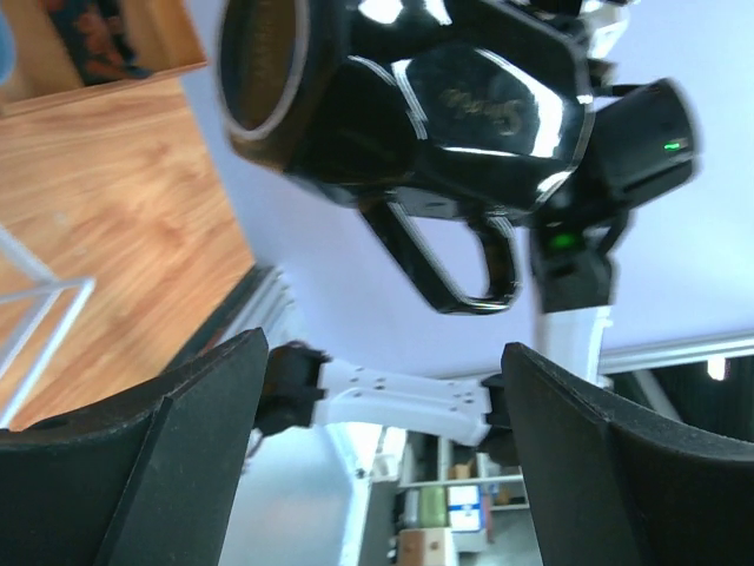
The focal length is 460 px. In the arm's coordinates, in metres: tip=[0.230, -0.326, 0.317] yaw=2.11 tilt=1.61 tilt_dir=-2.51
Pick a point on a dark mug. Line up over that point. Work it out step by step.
Dark mug: at (411, 106)
Spot straight below the gripper: left of the picture
Error right in the picture ≈ -0.061 m (as if seen from straight overhead; perspective puts the point's pixel right of the landing spot)
Error up in the picture ≈ 0.024 m
Picture right, in the arm's axes = (cos(yaw), sin(yaw)) = (cos(2.11), sin(2.11)) = (-0.513, 0.858)
Picture up, in the arm's axes = (-sin(yaw), cos(yaw)) = (-0.858, -0.513)
Move = error right × picture right + error up × picture up = -0.061 × (-0.513, 0.858) + 0.024 × (-0.858, -0.513) = (0.011, -0.065) m
New position = tip + move = (0.230, -0.326) + (0.011, -0.065) = (0.241, -0.391) m
Length of the move = √(0.011² + (-0.065)²) = 0.066 m
Lined up already (within 0.02 m)? 0.066 ≥ 0.02, so no
